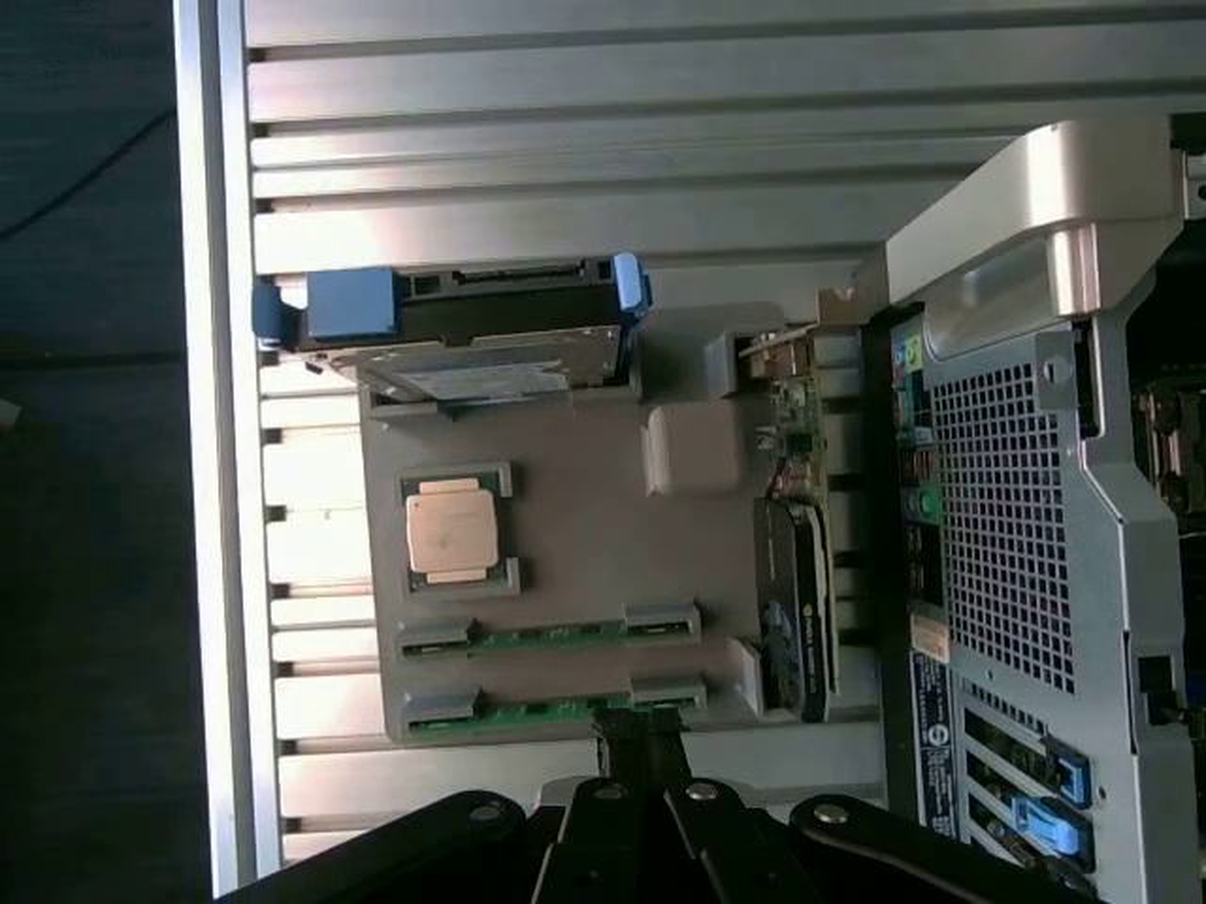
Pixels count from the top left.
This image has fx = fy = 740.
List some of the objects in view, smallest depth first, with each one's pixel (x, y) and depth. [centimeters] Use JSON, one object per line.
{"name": "silver computer case", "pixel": [1061, 614], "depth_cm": 24.2}
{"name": "green RAM stick", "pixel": [488, 716], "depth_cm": 35.5}
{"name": "CPU processor", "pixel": [455, 541], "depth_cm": 35.8}
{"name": "green RAM stick", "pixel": [477, 639], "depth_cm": 35.8}

